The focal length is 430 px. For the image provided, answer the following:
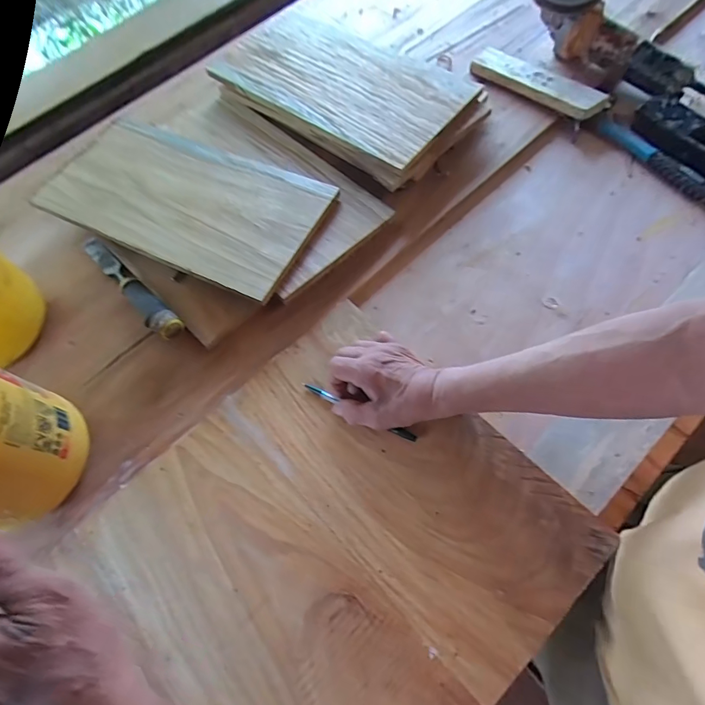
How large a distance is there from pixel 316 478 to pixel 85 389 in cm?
32.5

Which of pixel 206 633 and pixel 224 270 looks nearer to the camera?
pixel 206 633

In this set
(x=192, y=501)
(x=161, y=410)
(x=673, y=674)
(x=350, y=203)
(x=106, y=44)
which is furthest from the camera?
(x=106, y=44)

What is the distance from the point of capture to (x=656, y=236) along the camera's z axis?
2.008ft

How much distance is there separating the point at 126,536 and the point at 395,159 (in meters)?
0.588

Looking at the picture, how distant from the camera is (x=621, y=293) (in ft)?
1.894

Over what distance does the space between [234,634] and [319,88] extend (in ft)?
2.467

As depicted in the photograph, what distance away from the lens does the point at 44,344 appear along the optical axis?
598mm

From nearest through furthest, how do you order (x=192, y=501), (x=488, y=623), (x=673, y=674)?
(x=673, y=674) < (x=488, y=623) < (x=192, y=501)

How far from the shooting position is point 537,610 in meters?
0.422

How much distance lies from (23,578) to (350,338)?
399 millimetres

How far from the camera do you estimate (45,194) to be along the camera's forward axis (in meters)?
0.647

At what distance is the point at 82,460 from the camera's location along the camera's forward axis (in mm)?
502

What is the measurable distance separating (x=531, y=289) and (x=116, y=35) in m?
1.016

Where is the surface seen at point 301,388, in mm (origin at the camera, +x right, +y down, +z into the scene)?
(-64, 45, 538)

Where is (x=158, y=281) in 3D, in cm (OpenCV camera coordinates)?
(-27.0, -9.9, 60.3)

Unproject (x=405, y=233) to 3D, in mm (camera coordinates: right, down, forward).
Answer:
(76, -170, 618)

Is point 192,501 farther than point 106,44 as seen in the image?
No

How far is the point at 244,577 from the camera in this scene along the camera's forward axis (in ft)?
1.505

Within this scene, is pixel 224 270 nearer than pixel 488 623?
No

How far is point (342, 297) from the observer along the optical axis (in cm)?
59.1

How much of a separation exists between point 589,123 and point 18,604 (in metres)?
0.878

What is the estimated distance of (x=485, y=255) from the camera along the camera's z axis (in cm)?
61.2
